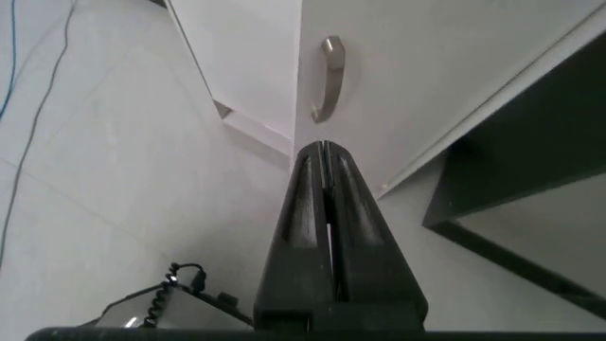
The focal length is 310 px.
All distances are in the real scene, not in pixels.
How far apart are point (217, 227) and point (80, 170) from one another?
19.60 inches

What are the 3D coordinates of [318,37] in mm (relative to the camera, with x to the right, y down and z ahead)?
(28, -195, 459)

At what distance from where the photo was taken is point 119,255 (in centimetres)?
94.9

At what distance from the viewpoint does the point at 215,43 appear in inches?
24.44

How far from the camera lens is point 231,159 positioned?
103.4cm

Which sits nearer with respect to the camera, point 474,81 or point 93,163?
point 474,81

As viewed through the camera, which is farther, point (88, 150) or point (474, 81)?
point (88, 150)

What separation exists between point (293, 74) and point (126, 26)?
926mm

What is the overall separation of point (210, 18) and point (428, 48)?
0.382 m

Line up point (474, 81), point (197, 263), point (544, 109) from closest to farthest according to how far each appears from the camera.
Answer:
point (474, 81), point (544, 109), point (197, 263)

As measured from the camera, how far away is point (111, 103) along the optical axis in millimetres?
1077

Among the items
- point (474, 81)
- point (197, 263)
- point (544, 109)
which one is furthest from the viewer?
point (197, 263)

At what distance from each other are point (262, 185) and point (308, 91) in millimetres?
474

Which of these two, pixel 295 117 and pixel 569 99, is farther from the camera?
pixel 295 117

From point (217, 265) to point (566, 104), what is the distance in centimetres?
92.3

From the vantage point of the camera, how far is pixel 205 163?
1029 mm

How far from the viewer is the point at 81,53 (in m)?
1.125

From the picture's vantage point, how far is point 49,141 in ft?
3.407

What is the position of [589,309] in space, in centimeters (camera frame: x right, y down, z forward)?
(87.7, 42.5, 92.7)

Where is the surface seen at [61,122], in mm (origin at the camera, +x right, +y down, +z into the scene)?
(-817, -158, 1057)

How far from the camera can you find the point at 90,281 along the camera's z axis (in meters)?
0.926

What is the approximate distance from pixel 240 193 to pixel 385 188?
1.506ft

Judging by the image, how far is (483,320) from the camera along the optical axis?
2.991 feet
